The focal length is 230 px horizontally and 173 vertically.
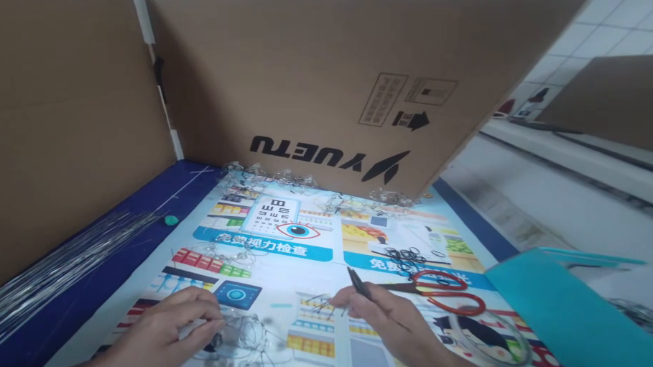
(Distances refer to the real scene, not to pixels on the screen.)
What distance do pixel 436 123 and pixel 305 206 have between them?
12.58 inches

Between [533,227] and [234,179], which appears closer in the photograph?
[234,179]

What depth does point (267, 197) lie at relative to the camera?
20.20 inches

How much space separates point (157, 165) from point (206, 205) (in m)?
0.210

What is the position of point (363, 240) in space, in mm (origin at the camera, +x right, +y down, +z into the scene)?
(68, 148, 450)

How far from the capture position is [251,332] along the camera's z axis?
224mm

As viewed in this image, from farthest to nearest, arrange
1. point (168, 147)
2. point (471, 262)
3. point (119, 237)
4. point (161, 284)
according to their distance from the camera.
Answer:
point (168, 147) > point (471, 262) > point (119, 237) > point (161, 284)

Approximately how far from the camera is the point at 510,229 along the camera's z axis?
653 millimetres

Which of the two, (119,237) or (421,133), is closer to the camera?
(119,237)

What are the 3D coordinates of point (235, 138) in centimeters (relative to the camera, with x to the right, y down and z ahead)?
(-23.0, -15.1, 55.9)

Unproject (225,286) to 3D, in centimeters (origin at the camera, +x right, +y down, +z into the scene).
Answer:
(-13.8, 19.2, 27.5)

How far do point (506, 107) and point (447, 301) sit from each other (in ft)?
3.364

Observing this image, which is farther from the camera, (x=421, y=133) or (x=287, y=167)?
(x=287, y=167)

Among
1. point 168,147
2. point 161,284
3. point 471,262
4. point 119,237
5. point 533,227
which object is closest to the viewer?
point 161,284

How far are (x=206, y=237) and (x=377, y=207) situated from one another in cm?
38.8

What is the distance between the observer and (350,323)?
0.281 metres

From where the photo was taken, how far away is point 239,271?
11.99 inches

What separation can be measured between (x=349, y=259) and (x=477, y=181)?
2.142ft

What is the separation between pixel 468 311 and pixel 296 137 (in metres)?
0.506

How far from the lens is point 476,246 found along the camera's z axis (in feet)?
1.727

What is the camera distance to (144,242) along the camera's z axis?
1.010 feet

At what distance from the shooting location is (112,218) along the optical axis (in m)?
0.334

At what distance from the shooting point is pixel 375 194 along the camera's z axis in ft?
1.857
